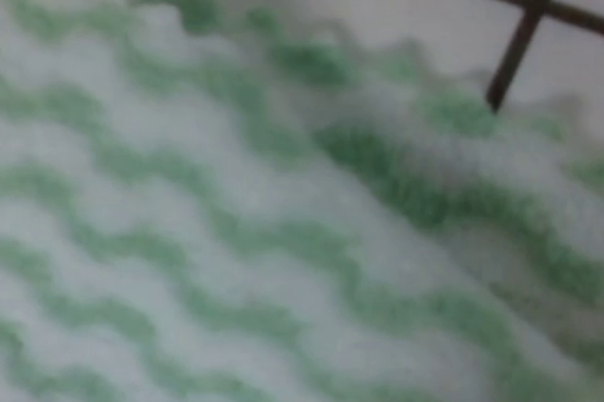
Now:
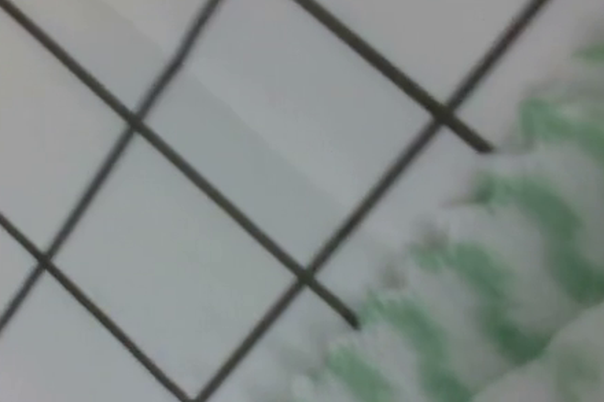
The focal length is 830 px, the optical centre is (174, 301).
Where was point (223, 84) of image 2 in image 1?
out of view
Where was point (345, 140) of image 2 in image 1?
out of view
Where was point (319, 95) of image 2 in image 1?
out of view
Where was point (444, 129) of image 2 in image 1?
out of view
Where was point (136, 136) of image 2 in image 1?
out of view
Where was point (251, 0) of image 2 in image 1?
out of view
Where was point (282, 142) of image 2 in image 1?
out of view
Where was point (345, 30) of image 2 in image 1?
out of view
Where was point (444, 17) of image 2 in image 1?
out of view
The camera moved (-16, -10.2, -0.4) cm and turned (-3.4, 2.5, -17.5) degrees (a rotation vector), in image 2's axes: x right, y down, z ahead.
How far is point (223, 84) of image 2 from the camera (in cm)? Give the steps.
Match in image 1: out of view, so can't triangulate
Depth by eye ≈ 20.8 cm
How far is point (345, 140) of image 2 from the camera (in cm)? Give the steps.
Match in image 1: out of view, so can't triangulate
Depth by eye ≈ 19.9 cm
